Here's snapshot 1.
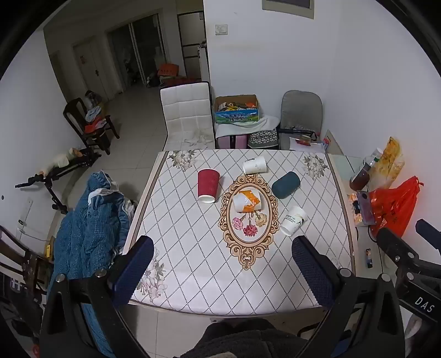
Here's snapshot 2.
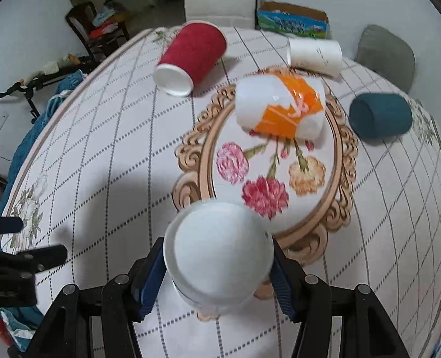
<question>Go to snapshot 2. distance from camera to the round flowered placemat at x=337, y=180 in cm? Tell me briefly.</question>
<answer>Depth: 18.7 centimetres.</answer>
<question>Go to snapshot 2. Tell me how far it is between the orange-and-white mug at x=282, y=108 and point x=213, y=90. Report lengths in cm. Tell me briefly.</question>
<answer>12.8 centimetres</answer>
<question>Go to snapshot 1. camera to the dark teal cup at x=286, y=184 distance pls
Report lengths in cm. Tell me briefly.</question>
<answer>It's roughly 60.3 centimetres from the lens.</answer>
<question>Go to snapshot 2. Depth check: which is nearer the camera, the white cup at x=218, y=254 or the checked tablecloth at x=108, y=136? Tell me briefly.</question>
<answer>Should be the white cup.</answer>
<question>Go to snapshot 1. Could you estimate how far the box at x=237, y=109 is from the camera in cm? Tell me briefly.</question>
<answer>The box at x=237, y=109 sits about 117.2 centimetres away.</answer>
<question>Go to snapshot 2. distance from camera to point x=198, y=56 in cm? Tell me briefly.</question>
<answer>Around 20.1 centimetres.</answer>
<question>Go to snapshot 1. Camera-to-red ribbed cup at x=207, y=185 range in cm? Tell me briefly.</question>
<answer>Estimated at 60.2 centimetres.</answer>
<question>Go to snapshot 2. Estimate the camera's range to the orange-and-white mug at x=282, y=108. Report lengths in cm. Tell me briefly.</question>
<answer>The camera is 15.7 centimetres from the orange-and-white mug at x=282, y=108.</answer>
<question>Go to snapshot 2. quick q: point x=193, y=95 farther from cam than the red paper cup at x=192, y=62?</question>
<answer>Yes</answer>
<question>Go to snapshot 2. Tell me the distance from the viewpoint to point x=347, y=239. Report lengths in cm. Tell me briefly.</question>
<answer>It's about 16.0 centimetres away.</answer>
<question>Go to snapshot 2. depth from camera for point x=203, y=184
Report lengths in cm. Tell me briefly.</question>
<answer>I'd say 19.1 centimetres.</answer>
